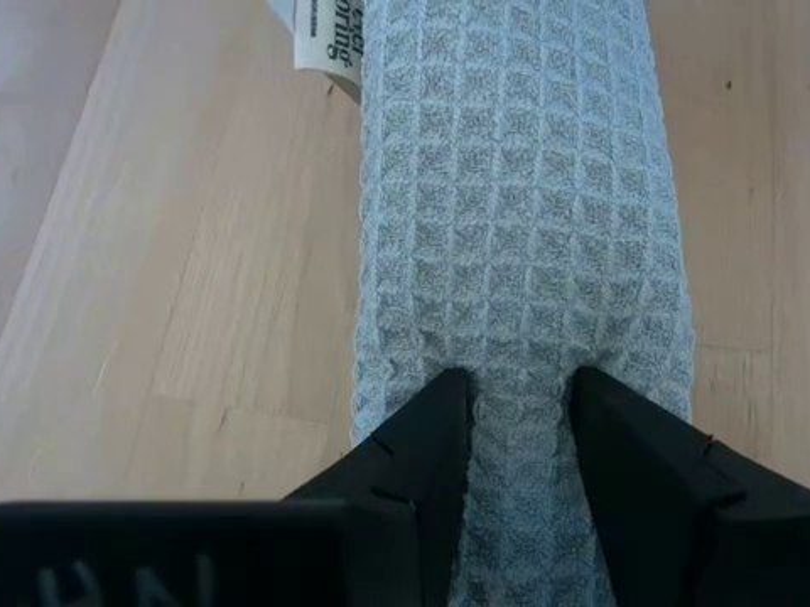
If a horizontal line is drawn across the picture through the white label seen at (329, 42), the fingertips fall below it.
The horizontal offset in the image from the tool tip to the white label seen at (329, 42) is 4.1cm to the left.
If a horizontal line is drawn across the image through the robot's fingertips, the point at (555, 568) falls below it.
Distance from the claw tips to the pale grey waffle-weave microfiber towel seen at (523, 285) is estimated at 2.5cm.
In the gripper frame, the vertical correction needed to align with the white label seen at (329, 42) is 7.0cm up.
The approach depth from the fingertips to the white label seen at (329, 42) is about 3.7cm.
